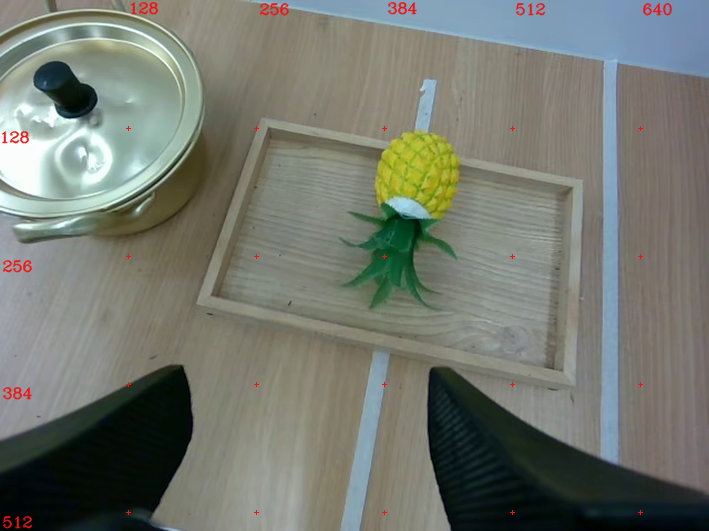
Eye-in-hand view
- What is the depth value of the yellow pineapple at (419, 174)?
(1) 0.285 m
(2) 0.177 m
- (1) 0.285 m
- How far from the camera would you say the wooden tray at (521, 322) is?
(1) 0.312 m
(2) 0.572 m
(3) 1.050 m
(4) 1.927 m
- (1) 0.312 m
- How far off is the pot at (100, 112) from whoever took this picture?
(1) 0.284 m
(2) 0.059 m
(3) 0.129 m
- (1) 0.284 m
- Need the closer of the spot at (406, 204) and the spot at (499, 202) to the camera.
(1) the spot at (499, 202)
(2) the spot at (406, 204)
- (2) the spot at (406, 204)
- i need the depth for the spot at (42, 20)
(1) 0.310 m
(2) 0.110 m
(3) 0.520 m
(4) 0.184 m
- (1) 0.310 m
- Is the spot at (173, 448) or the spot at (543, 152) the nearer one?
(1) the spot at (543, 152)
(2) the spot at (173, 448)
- (2) the spot at (173, 448)
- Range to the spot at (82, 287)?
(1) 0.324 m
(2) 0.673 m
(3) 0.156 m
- (1) 0.324 m
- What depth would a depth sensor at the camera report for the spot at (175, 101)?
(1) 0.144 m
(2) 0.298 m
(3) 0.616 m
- (2) 0.298 m
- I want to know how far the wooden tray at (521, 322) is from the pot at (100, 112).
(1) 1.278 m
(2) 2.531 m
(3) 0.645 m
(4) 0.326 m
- (4) 0.326 m
